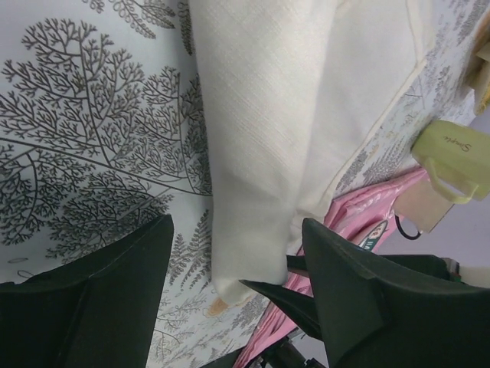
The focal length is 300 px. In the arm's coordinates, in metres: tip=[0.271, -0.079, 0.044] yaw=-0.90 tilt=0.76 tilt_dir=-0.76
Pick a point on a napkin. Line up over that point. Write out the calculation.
Napkin: pixel (260, 115)
Going straight down, the gripper lands at: (219, 208)
Error right in the picture ≈ 0.015 m
Error up in the picture ≈ 0.054 m
Picture right, in the arm's axes = (cos(yaw), sin(yaw)) = (cos(-0.90), sin(-0.90)) = (0.622, -0.783)
Picture up, in the arm's axes = (-sin(yaw), cos(yaw)) = (0.783, 0.622)
Move = error right × picture right + error up × picture up = 0.015 × (0.622, -0.783) + 0.054 × (0.783, 0.622) = (0.052, 0.022) m
New position = tip + move = (0.271, -0.079) + (0.052, 0.022) = (0.323, -0.057) m
Distance to move = √(0.052² + 0.022²) = 0.056 m
Already lined up (within 0.02 m)? 0.056 ≥ 0.02, so no
